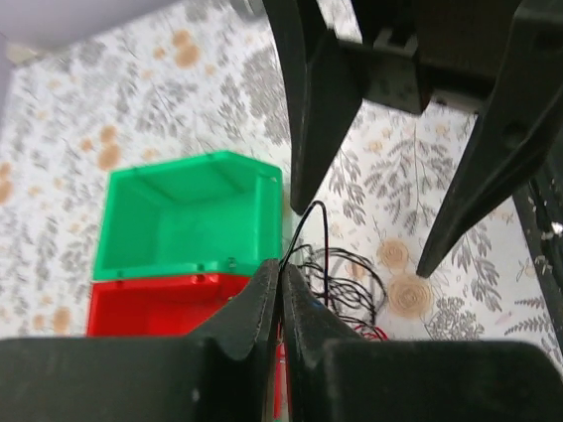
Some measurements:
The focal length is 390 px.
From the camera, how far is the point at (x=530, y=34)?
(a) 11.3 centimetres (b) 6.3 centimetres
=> (a) 11.3 centimetres
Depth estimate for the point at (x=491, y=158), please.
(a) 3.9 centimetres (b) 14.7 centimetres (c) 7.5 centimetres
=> (b) 14.7 centimetres
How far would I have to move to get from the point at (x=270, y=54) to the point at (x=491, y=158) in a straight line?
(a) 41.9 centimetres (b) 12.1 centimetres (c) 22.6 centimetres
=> (a) 41.9 centimetres
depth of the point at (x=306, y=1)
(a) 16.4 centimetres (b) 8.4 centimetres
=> (a) 16.4 centimetres
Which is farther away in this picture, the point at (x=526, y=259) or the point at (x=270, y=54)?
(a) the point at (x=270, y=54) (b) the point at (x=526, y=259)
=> (a) the point at (x=270, y=54)
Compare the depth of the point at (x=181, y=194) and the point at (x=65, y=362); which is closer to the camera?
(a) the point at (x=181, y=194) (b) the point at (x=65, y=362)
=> (b) the point at (x=65, y=362)
